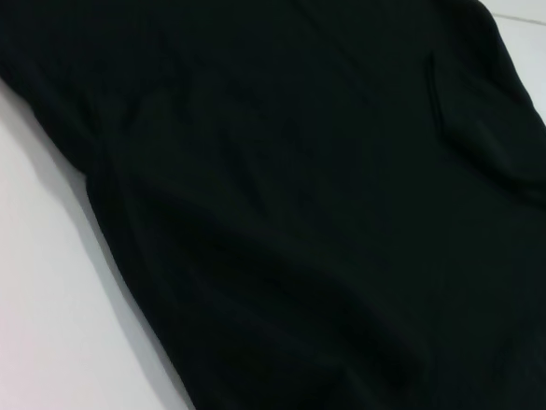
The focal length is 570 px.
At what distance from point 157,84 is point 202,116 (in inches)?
1.18

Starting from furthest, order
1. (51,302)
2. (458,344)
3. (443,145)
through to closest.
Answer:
(443,145)
(458,344)
(51,302)

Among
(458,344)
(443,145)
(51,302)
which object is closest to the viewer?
(51,302)

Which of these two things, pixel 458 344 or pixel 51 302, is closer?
pixel 51 302

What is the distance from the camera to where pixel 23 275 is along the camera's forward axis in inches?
8.95

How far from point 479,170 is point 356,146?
0.386ft

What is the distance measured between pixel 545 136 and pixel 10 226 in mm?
442

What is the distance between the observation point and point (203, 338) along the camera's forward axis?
9.46 inches

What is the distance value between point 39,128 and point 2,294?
0.300ft

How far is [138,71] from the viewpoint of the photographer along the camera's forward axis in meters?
0.316

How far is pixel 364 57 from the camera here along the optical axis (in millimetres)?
448

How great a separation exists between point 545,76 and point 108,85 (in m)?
0.506

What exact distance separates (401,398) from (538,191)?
0.825ft

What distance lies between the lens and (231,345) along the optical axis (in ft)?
0.790

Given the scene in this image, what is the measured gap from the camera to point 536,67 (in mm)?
628

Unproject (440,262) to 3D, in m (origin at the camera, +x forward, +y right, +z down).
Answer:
(0.340, 0.099, 0.034)

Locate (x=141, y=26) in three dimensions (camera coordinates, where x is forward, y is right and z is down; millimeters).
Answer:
(336, -77, -104)

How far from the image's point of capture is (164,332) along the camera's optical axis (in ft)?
0.787

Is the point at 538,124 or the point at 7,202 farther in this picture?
the point at 538,124

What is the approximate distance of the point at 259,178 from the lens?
30.6 centimetres

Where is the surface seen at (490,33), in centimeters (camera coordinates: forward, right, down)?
(54.7, 20.5, -16.2)

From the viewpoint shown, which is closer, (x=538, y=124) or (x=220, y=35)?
(x=220, y=35)

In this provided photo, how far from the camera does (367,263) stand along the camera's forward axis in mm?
306
